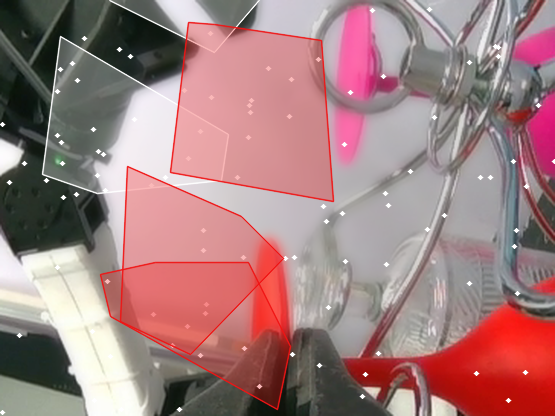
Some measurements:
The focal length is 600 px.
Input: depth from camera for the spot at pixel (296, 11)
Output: 27.4 inches
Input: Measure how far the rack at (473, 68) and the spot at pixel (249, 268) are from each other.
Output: 27.1 inches
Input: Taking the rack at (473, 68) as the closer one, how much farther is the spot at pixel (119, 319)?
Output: 12.2 inches
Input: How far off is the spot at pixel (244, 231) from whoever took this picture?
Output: 32.2 inches
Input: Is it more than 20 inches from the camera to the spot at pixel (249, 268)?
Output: Yes
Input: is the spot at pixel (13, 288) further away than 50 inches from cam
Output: No
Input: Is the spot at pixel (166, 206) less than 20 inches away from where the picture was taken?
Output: No
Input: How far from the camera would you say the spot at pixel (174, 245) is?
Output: 32.8 inches
